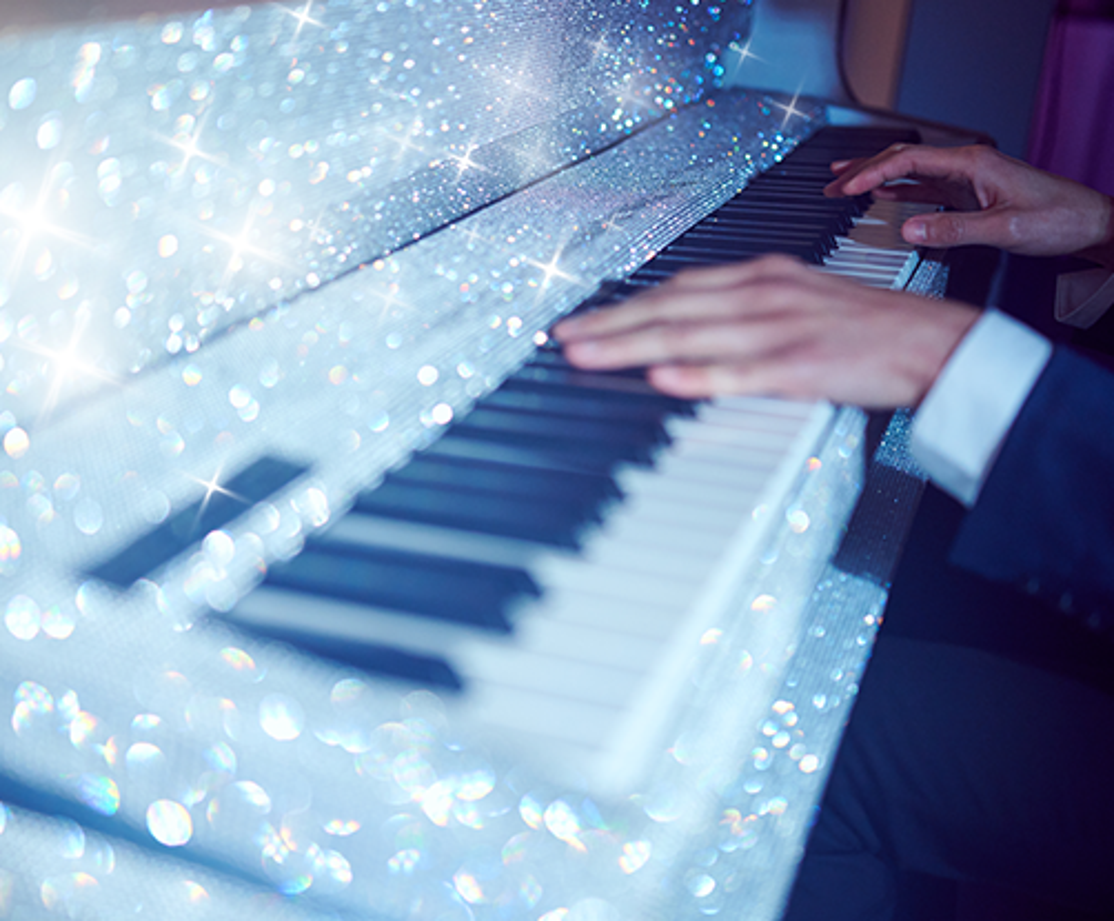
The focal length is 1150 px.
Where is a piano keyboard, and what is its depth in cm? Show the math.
Location: (582, 515)
Edges: (416, 682), (902, 136)
Size in pixels = √((902 − 416)² + (682 − 136)²) = 731 px
True size ≈ 60.0 cm
Distance = focal length × true size / size in pixels = 1150 × 60.0 / 731 = 94.4 cm
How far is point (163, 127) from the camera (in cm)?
100.7
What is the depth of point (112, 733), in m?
0.83
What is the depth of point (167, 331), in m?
1.03
